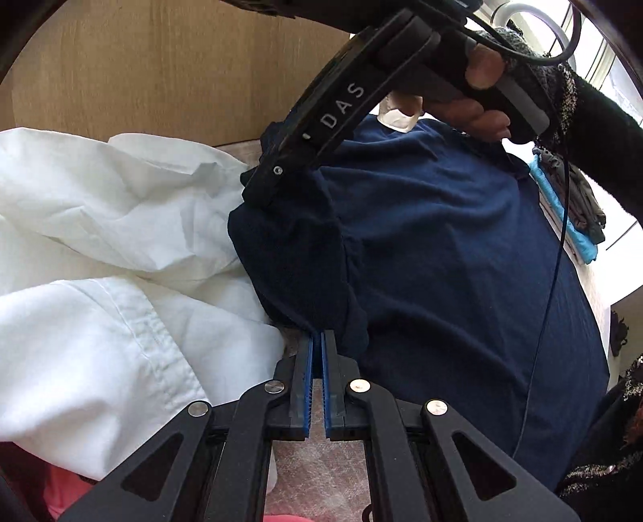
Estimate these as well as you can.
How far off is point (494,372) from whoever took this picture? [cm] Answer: 16.8
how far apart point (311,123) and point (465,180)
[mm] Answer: 287
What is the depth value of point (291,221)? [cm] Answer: 16.1
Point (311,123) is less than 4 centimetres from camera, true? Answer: no
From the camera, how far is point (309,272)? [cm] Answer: 15.3
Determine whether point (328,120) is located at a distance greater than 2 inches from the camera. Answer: yes
